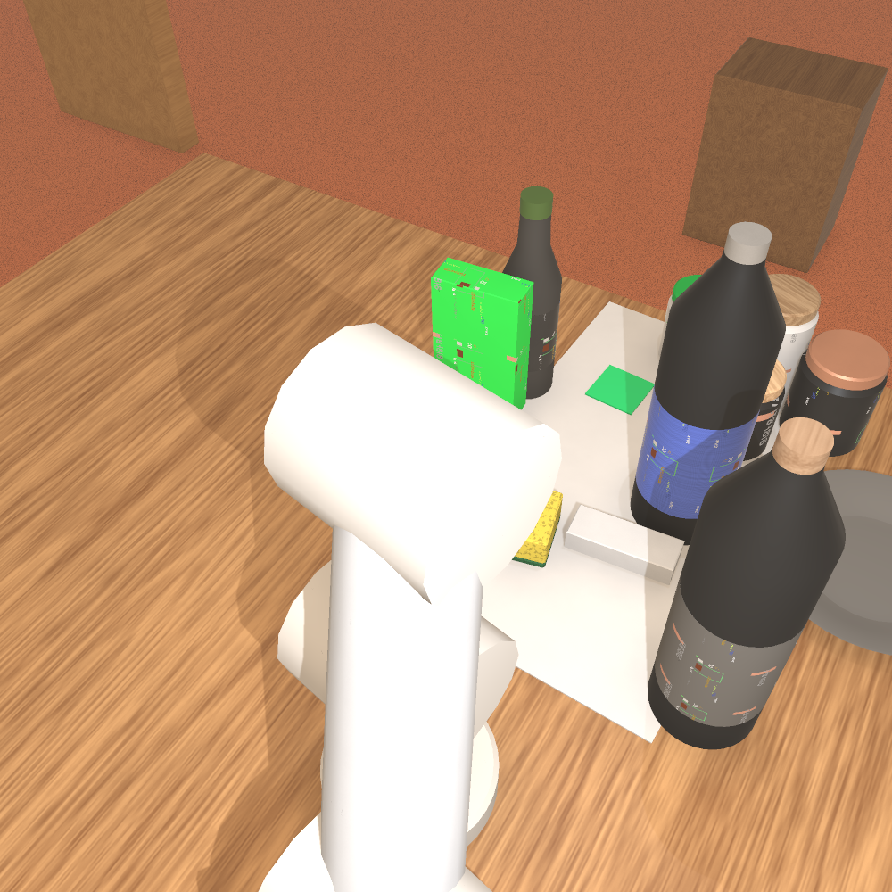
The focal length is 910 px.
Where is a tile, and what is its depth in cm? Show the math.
Pixel: (620, 389)
Edge pixels: (597, 379), (642, 399)
Apparent span = sqrt((642 - 597)^2 + (399 - 379)^2) = 49 px
Physical span ≈ 5.3 cm
Depth = focal length * physical span / apparent span = 910 * 5.3 / 49 = 98.4 cm
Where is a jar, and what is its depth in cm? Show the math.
Pixel: (838, 385)
Edge pixels: (795, 371), (875, 408)
Apparent span = sqrt((875 - 795)^2 + (408 - 371)^2) = 88 px
Physical span ≈ 7.9 cm
Depth = focal length * physical span / apparent span = 910 * 7.9 / 88 = 81.7 cm
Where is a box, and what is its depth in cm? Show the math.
Pixel: (483, 326)
Edge pixels: (433, 330), (529, 336)
Apparent span = sqrt((529 - 433)^2 + (336 - 330)^2) = 96 px
Physical span ≈ 9.7 cm
Depth = focal length * physical span / apparent span = 910 * 9.7 / 96 = 91.9 cm
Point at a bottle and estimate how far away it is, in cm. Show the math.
Pixel: (708, 384)
Edge pixels: (659, 363), (762, 398)
Apparent span = sqrt((762 - 659)^2 + (398 - 363)^2) = 109 px
Physical span ≈ 8.4 cm
Depth = focal length * physical span / apparent span = 910 * 8.4 / 109 = 70.1 cm
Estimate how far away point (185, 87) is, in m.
2.990
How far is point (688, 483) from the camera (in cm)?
78.6
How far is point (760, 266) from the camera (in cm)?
65.5
